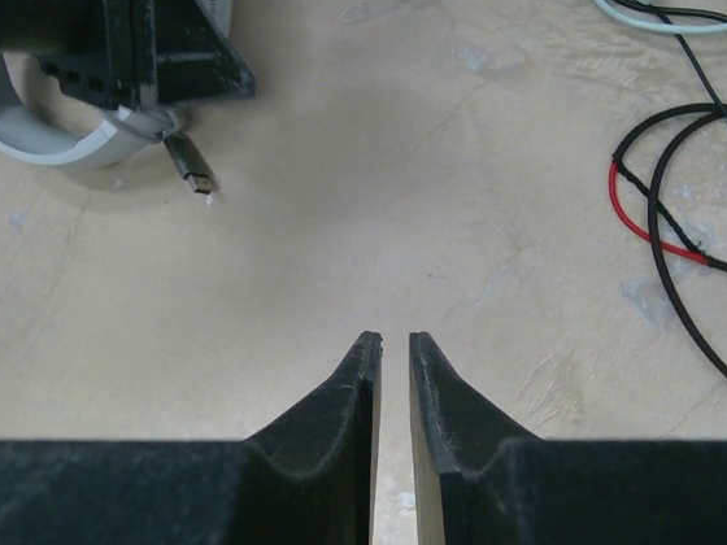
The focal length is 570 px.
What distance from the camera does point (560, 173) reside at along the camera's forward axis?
30.7 cm

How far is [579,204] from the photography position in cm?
30.1

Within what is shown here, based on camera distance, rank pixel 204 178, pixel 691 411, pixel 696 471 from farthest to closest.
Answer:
pixel 204 178 → pixel 691 411 → pixel 696 471

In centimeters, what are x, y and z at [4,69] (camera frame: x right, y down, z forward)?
(-24.5, -13.9, 40.2)

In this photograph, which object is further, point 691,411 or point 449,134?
point 449,134

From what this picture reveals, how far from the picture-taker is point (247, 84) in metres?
0.325

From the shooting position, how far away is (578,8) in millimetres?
318

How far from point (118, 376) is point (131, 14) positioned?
0.222 meters

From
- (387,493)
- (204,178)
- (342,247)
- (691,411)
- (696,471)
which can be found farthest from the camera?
(204,178)

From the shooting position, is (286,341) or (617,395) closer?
(617,395)

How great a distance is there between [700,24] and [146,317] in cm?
36.9

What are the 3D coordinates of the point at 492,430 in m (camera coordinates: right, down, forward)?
(0.019, 0.023, 0.081)

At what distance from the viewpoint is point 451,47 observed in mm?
337

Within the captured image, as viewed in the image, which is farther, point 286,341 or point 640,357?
point 286,341

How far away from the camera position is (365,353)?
4.88 inches

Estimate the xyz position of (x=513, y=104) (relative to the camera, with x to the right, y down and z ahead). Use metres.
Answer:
(0.086, -0.096, 0.321)

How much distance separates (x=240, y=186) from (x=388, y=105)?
0.347 feet

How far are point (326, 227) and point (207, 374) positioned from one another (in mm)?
116

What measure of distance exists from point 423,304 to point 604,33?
0.604 feet

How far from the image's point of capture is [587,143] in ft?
1.001

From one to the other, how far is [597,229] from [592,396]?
89mm

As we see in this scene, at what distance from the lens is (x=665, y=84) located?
29.8 cm

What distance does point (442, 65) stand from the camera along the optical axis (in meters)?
0.337
